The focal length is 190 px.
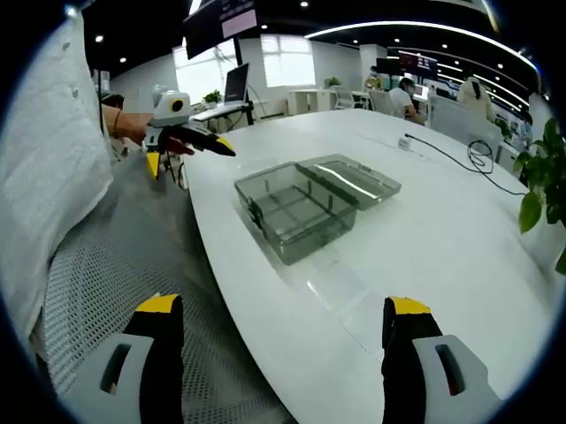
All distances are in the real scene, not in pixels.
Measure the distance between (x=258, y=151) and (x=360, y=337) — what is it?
0.524 meters

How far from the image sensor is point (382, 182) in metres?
0.295

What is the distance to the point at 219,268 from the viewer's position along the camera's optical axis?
0.225 m

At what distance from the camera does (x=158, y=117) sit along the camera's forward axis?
9.41 inches

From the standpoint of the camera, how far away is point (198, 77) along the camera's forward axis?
3342 millimetres

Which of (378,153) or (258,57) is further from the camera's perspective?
(258,57)

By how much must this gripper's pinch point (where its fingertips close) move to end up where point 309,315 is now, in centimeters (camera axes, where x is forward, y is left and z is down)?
(4.2, -2.2, 3.9)

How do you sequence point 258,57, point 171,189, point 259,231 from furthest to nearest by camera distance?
point 258,57 > point 171,189 > point 259,231

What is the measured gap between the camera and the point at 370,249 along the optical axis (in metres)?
0.221

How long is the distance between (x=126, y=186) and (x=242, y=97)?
0.843 m

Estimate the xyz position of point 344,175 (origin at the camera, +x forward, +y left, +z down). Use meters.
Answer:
(0.322, -0.110, -0.074)

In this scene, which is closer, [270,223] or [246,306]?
[246,306]

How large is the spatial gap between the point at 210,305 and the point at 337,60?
6.752 metres

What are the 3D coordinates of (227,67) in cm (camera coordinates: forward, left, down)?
(348.7, 142.3, -378.0)

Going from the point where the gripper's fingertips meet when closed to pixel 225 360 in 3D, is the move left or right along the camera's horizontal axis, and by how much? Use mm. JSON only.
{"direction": "left", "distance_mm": 56}

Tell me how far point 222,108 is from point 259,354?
44.08 inches

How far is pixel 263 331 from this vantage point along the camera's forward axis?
15.9cm

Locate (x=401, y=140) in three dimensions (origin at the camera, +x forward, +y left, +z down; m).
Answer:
(0.455, -0.358, -0.229)

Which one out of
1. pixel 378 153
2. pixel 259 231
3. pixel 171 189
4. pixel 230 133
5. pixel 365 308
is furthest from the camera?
pixel 230 133

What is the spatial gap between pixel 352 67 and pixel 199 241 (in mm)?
6996

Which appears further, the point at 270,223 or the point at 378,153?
the point at 378,153

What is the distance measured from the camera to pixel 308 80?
14.620ft

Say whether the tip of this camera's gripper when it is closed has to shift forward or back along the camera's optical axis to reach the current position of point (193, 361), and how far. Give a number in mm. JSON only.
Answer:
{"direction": "back", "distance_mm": 27}

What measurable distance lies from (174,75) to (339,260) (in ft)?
17.377

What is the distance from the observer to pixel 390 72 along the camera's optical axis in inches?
92.81

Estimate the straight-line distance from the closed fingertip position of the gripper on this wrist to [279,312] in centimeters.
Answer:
6.2

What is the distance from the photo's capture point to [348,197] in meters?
0.241
